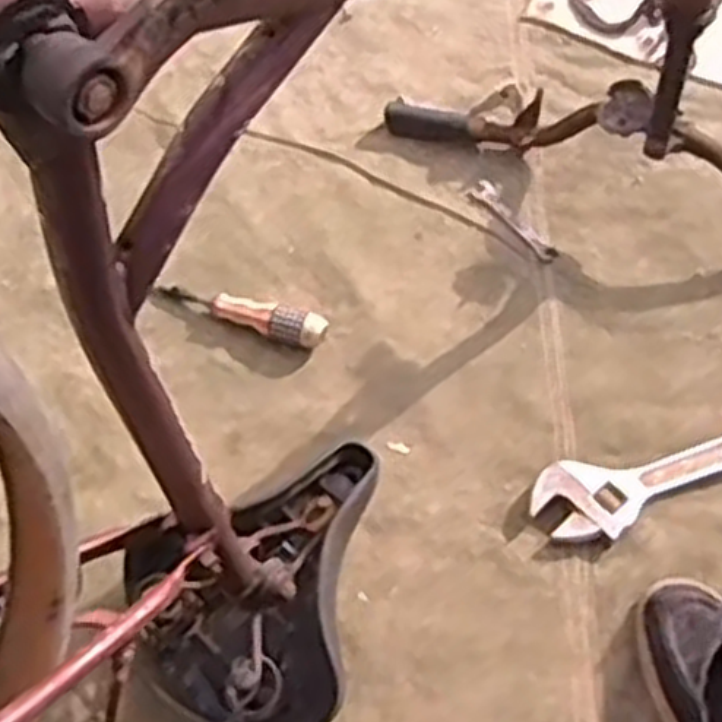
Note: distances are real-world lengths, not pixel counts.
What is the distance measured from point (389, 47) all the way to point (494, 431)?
502mm

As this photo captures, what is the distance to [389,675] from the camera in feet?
2.834

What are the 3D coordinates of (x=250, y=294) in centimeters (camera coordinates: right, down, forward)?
(-10.7, -6.4, 103.9)

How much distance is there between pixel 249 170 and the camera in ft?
3.686

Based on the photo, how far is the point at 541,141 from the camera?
3.596 ft

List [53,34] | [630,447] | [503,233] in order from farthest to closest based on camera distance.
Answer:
[503,233] → [630,447] → [53,34]

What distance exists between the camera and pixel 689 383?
0.950 meters

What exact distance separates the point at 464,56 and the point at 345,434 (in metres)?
0.500

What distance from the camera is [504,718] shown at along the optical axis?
84.5cm

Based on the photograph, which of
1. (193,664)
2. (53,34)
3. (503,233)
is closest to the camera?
(53,34)

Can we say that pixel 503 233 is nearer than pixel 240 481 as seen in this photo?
No

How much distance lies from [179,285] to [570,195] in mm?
402

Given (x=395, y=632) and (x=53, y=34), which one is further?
(x=395, y=632)

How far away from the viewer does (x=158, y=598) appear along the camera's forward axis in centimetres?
64.8

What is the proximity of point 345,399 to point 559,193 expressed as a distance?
1.032 feet

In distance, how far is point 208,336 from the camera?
102.5 centimetres

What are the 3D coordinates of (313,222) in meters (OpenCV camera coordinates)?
(-0.048, -0.140, 1.088)

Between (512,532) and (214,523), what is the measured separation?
0.325 m

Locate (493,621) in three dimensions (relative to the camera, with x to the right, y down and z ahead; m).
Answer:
(0.106, 0.210, 0.883)

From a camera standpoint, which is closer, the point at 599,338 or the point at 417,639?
the point at 417,639

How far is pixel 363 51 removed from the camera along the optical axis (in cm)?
121.7

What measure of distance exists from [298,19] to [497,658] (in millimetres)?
564

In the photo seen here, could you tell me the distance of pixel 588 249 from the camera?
107.0cm
